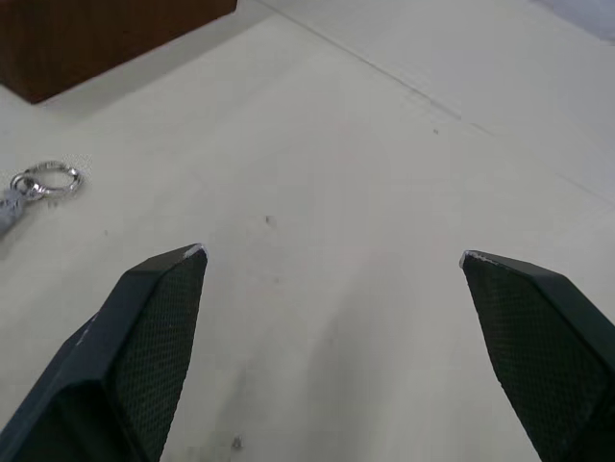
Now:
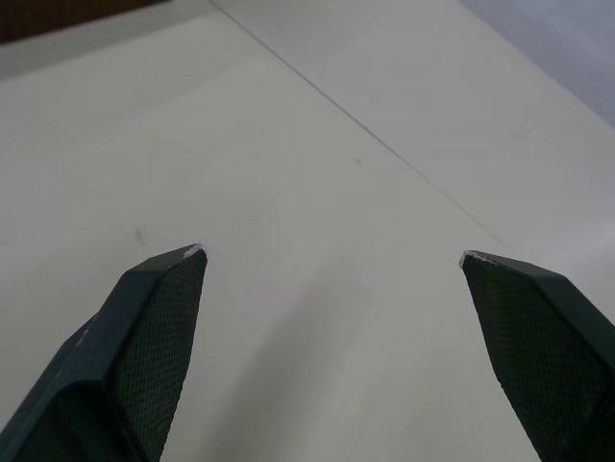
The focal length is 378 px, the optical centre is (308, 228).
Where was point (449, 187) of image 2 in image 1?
[532, 146]
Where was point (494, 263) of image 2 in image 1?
on the gripper
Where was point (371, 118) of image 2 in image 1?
[444, 90]
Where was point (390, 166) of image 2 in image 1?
[474, 133]
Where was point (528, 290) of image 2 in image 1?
on the gripper
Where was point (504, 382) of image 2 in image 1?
on the gripper
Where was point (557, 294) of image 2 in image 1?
on the gripper
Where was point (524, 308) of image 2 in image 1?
on the gripper
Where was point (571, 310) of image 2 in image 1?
on the gripper
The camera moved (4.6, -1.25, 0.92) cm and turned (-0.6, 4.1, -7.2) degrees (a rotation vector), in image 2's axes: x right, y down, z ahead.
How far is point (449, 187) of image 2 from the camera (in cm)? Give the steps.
Match in image 1: (532, 146)
Lens distortion: small
Without the rotation = (532, 146) rotated by (0.6, -4.1, 7.2) degrees = (506, 171)
Parallax in x = 506 - 449 = 57 px
Pixels from centre = 506 - 308 = 198 px
Depth = (focal length * move right - pixels from centre * move ahead) / parallax = (378 * 4.6 - 198 * 0.92) / 57 = (1738.8 - 182.16) / 57 = 1556.64 / 57 = 27.3 cm
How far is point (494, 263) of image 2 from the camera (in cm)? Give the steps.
Match in image 1: it moves with the camera, so can't triangulate
Estimated depth: about 8.5 cm
